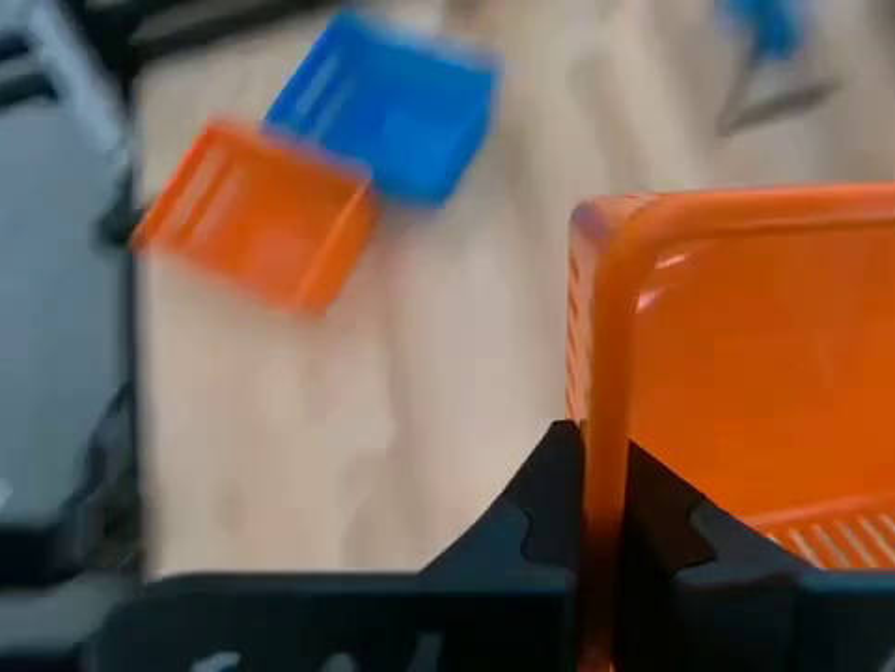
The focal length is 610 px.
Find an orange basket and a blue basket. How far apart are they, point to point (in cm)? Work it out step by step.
Orange basket: at (260, 213), depth ≈ 50.5 cm
Blue basket: at (383, 99), depth ≈ 52.1 cm
Gap across the image ≈ 14.2 cm
Depth gap = 52.1 − 50.5 = 1.6 cm
Total distance = √(gap across the image² + depth gap²) = √(14.2² + 1.6²) = 14.3 cm
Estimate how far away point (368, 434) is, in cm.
44.2
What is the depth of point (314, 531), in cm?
42.7
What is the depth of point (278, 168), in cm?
48.0
